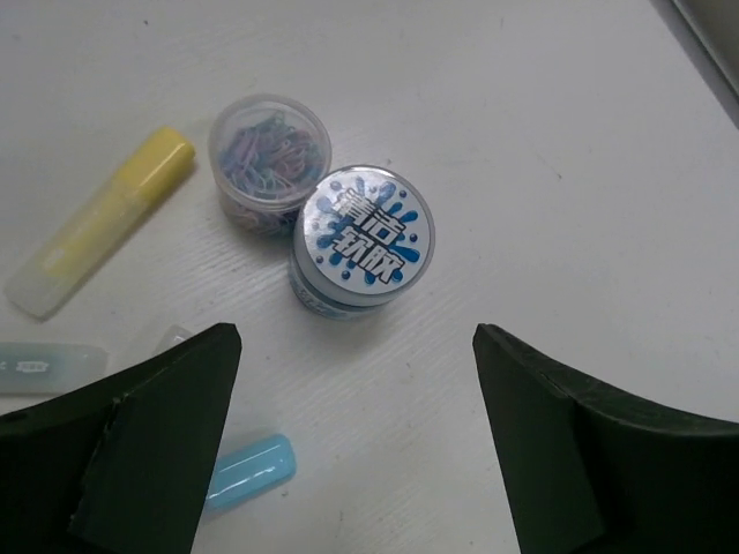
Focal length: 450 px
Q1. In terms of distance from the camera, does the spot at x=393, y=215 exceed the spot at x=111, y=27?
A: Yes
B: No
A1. B

